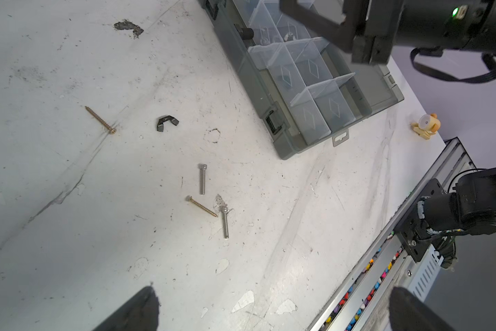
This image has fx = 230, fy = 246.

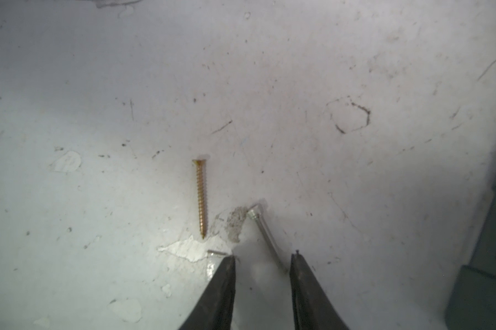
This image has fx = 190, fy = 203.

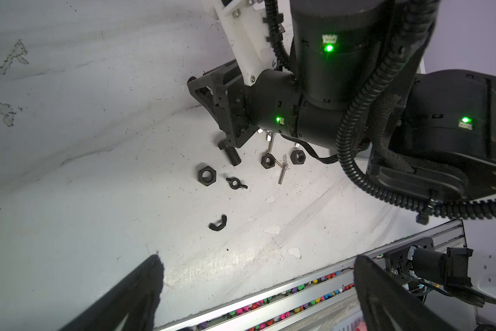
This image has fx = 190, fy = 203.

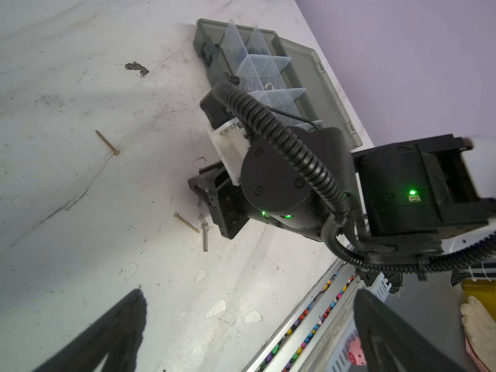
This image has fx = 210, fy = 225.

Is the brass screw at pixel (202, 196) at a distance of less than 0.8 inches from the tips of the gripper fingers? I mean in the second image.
No.
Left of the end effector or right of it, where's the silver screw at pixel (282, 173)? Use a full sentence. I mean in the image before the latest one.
The side of the gripper that the silver screw at pixel (282, 173) is on is the right.
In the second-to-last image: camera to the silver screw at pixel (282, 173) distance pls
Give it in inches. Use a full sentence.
Looking through the camera, the silver screw at pixel (282, 173) is about 13.1 inches away.
